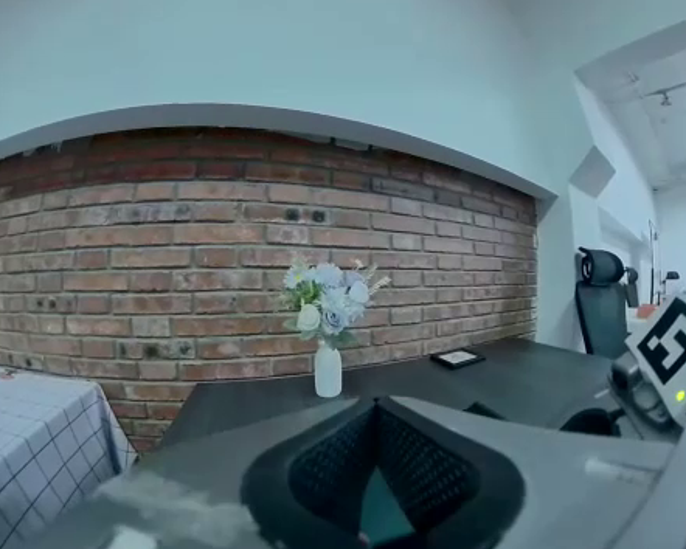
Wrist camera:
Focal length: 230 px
[INFO] range to the surface at 230,245: 56.9 cm
[INFO] measured depth of the surface at 177,214: 52.9 cm
[INFO] estimated depth of the surface at 242,124: 51.7 cm
[INFO] depth to the surface at 289,151: 60.5 cm
[INFO] estimated depth of the surface at 284,124: 53.1 cm
[INFO] the surface at 155,331 observed depth: 51.1 cm
[INFO] 3D dist the surface at 155,331 to the surface at 177,214: 29.8 cm
